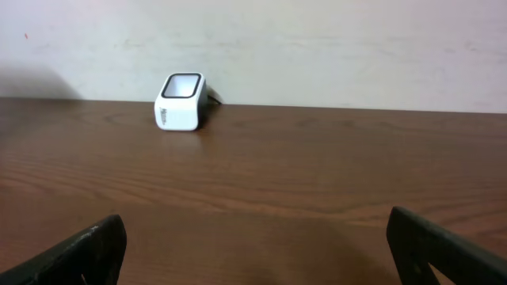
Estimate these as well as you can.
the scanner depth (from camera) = 491 mm
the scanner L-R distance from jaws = Left by 135 mm
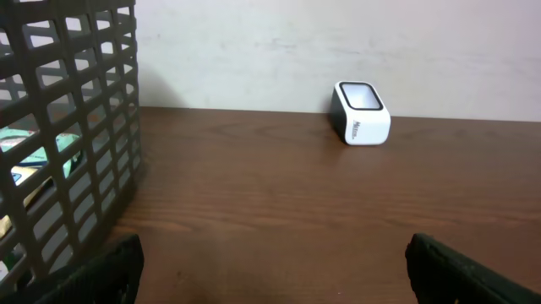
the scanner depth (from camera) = 493 mm
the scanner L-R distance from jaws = Right by 160 mm
